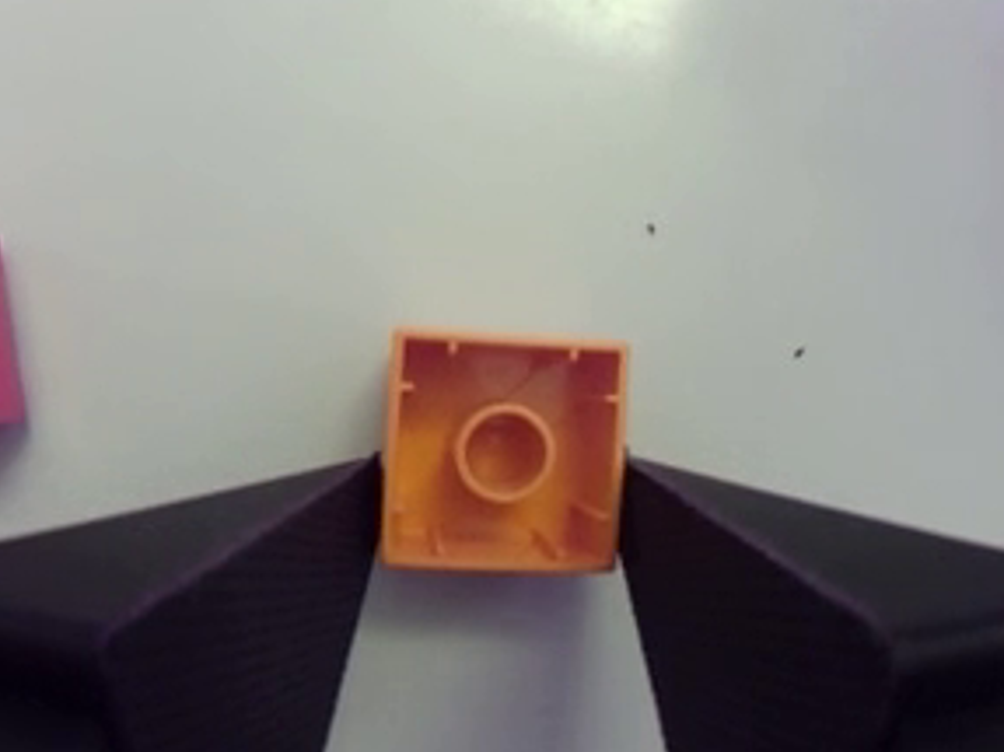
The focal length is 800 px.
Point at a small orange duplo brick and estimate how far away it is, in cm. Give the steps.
Position in the image: (502, 438)
Edges: (497, 573), (506, 342)
Size in the image = √((506 − 497)² + (573 − 342)²) = 231 px
Actual size ≈ 2.8 cm
Distance = focal length × actual size / size in the image = 800 × 2.8 / 231 = 9.7 cm
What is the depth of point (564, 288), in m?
0.13
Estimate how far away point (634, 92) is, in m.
0.14
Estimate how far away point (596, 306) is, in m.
0.13
